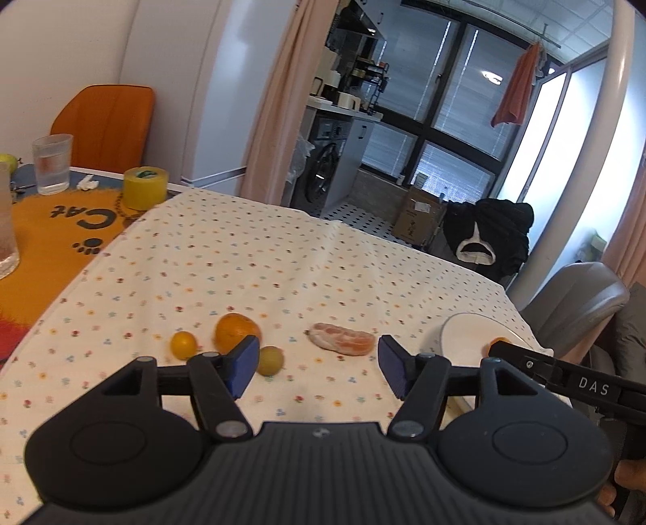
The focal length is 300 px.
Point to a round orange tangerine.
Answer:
[236,333]

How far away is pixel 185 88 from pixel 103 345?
88.7cm

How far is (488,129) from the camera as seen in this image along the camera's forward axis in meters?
2.211

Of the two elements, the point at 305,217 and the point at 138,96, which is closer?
the point at 305,217

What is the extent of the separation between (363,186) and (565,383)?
2.849 meters

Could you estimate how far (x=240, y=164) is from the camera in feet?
3.749

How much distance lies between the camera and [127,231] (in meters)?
0.347

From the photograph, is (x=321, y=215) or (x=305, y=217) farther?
(x=321, y=215)

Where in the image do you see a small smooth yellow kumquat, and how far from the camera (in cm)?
(184, 344), 23.4 cm

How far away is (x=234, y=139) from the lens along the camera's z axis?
102.3 centimetres

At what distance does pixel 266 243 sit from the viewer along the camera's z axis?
0.445m

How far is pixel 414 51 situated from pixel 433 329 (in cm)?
293.9

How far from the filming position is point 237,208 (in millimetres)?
513

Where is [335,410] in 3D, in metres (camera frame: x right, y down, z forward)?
(0.013, 0.125, 0.249)

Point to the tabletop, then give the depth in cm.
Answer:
[250, 250], 41.6 cm

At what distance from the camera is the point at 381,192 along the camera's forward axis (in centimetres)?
277.0

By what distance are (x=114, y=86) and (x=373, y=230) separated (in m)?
2.174

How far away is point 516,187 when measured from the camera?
1.870 m

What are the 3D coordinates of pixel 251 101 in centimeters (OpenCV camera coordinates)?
(-26.1, -63.4, 98.3)

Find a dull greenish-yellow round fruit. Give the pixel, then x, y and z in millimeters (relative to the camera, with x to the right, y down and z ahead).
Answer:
(271, 360), at (-44, 79, 254)

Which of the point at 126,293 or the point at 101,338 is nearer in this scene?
the point at 101,338
